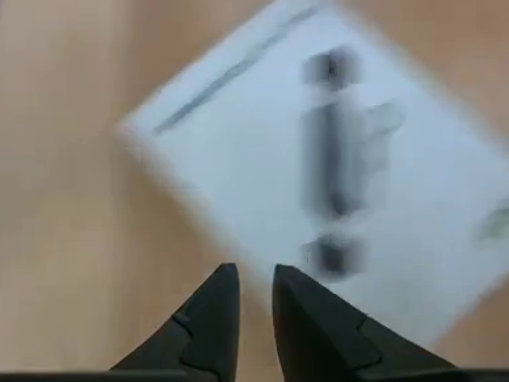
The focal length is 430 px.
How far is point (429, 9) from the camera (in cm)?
15.8
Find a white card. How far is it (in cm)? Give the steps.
Pixel: (465, 214)
Edge pixels: (205, 55), (477, 298)
Apparent size = sqrt((477 - 205)^2 + (298 - 55)^2) = 365 px
Real size ≈ 12.5 cm
Distance from the camera = focal length * real size / apparent size = 430 * 12.5 / 365 = 14.7 cm
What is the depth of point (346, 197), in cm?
14.2
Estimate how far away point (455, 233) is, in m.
0.136
